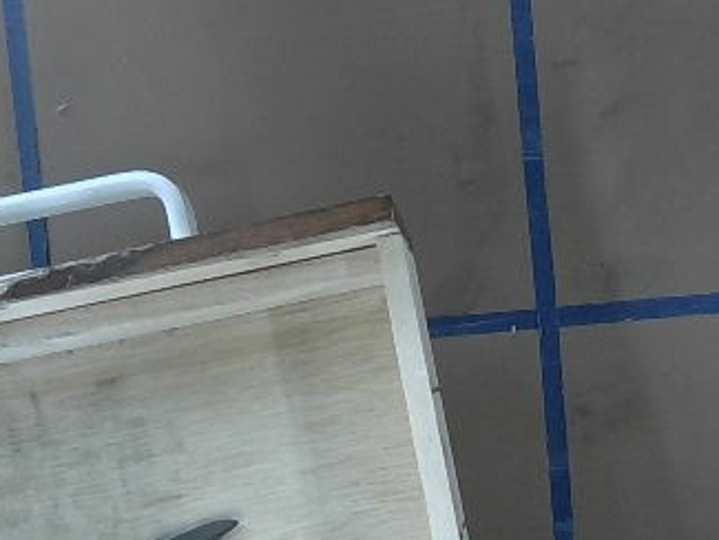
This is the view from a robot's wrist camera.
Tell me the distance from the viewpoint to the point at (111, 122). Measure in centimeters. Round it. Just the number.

51

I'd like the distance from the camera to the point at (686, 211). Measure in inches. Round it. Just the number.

19

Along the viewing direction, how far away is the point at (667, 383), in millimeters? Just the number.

482

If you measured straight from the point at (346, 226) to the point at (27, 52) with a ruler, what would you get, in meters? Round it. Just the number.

0.25

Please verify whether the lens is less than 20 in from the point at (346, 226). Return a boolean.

True

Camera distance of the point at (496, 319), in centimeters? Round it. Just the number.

49

